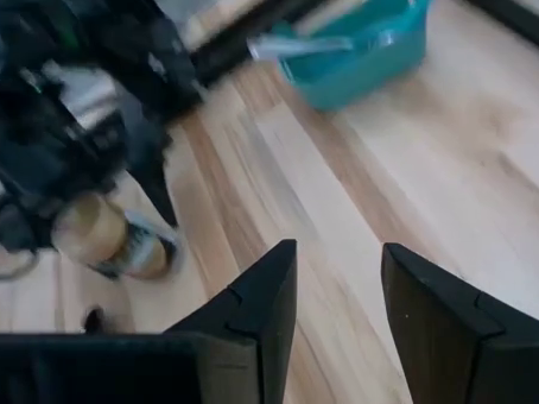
Quick one, camera's view: which side of the round tan-lidded jar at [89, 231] is closer to the gripper, left or right? Answer in JSON. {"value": "right"}
For the slowest grab of the round tan-lidded jar, should the gripper parked at the right or left edge of the picture be used? Answer in JSON. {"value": "right"}
